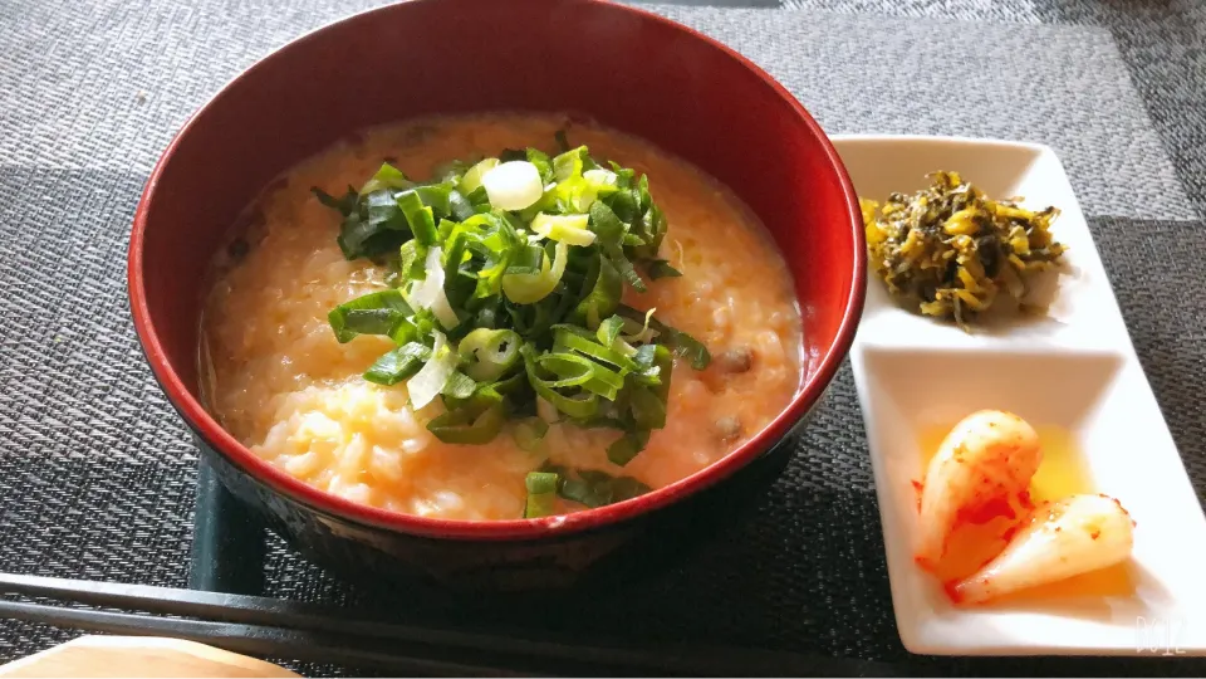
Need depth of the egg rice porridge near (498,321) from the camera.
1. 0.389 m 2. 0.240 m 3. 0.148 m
2
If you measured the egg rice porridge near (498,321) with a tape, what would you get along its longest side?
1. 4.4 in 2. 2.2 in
1
